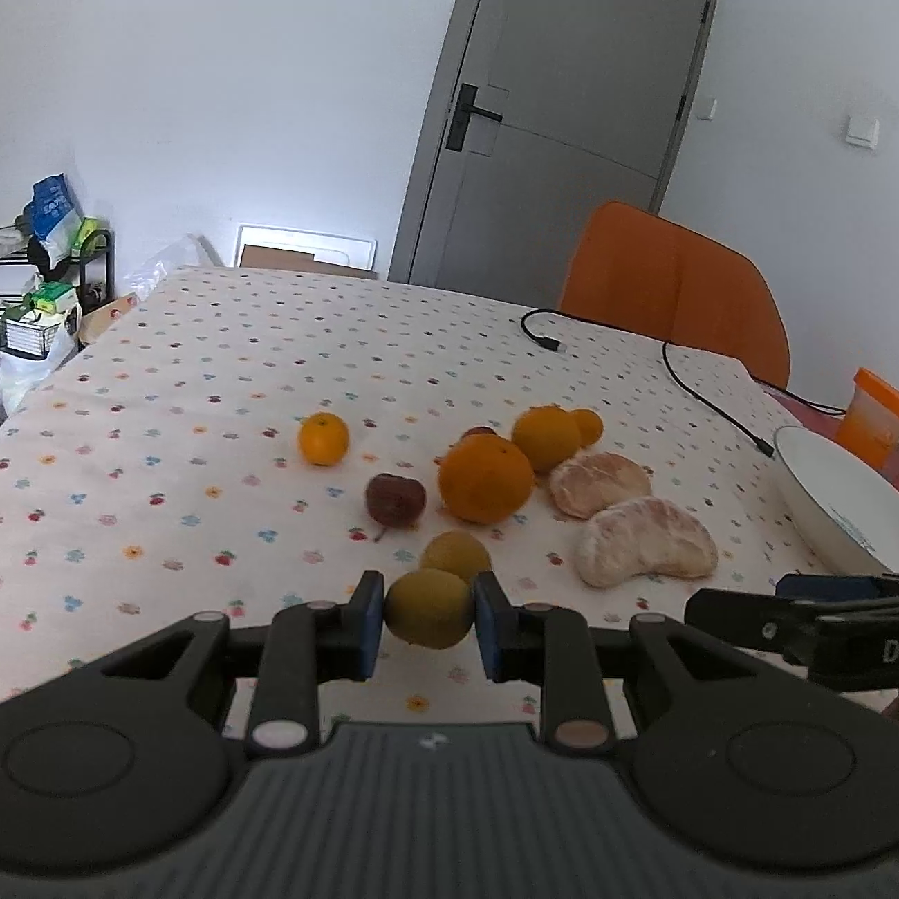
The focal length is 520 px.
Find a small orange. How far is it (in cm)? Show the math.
Position in the image: (323, 438)
Edges: (321, 467), (326, 412)
Size in pixels = sqrt((326 - 321)^2 + (467 - 412)^2) = 55 px
Actual size ≈ 2.6 cm
Distance from the camera = focal length * actual size / size in pixels = 520 * 2.6 / 55 = 24.6 cm
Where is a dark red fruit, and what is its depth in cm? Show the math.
Position in the image: (396, 498)
Edges: (364, 501), (426, 501)
Size in pixels = 426 - 364 = 62 px
Actual size ≈ 2.6 cm
Distance from the camera = focal length * actual size / size in pixels = 520 * 2.6 / 62 = 21.8 cm
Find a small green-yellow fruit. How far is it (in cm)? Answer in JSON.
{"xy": [429, 609], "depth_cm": 13.4}
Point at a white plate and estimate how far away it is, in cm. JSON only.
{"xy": [853, 498], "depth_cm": 35.1}
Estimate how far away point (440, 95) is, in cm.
131.5
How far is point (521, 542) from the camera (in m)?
0.235
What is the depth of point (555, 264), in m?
1.692
